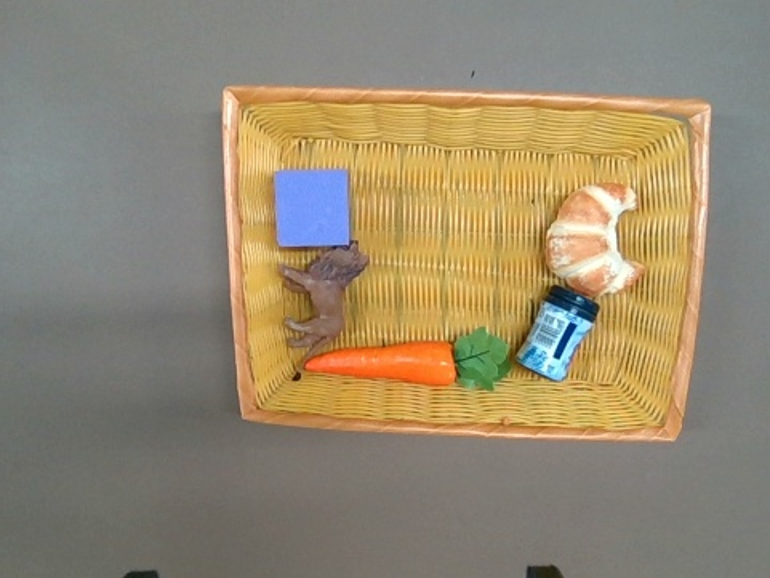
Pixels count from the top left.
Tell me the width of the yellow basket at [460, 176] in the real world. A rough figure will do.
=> 40 centimetres.
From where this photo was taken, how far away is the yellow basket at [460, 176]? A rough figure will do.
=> 56 centimetres.
